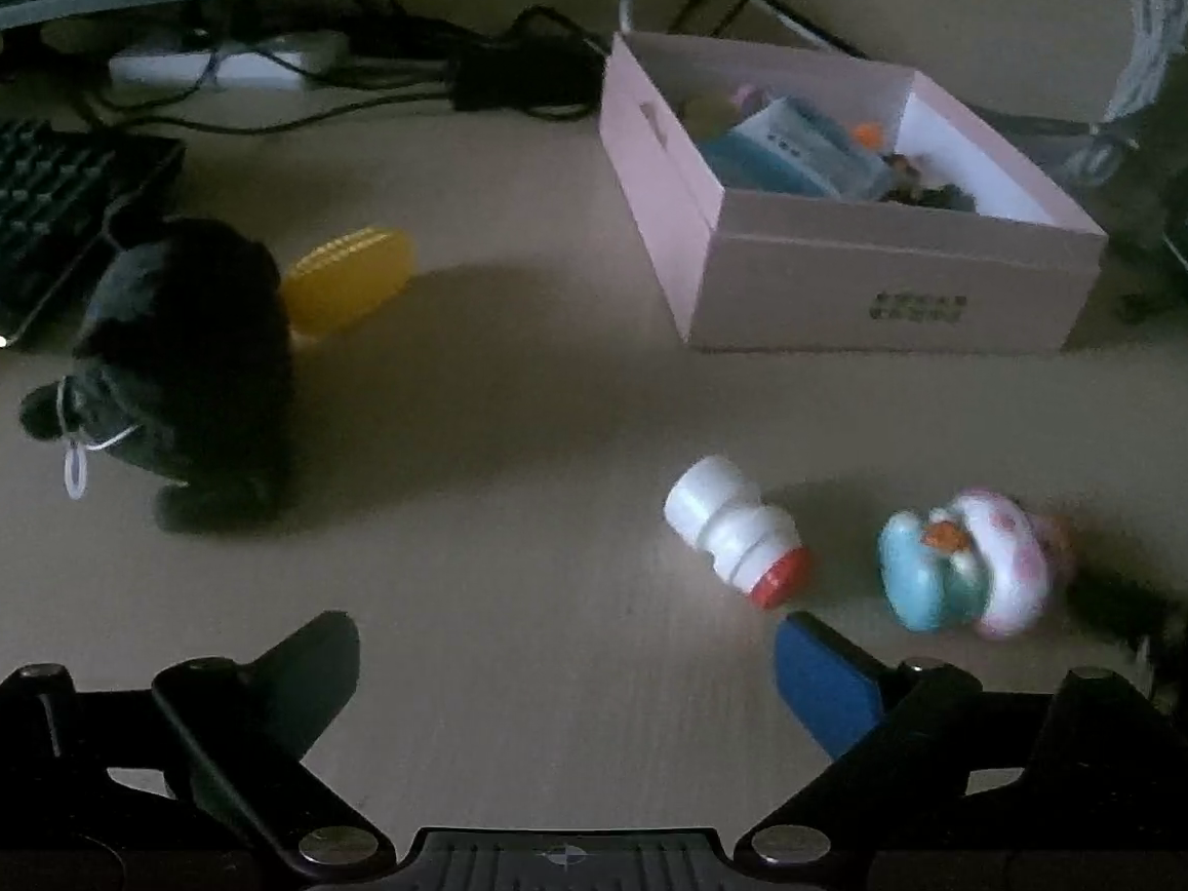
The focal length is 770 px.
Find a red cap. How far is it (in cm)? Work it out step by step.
Position in the image: (792, 572)
Edges: (758, 606), (810, 553)
Size in the image = √((810 − 758)² + (606 − 553)²) = 74 px
True size ≈ 2.0 cm
Depth = focal length × true size ÷ size in the image = 770 × 2.0 ÷ 74 = 20.8 cm
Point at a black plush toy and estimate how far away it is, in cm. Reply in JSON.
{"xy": [182, 382], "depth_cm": 18.5}
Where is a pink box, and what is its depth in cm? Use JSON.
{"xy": [752, 270], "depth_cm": 26.8}
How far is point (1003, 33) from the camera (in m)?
0.413
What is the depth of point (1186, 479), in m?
0.266
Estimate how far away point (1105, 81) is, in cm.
41.0
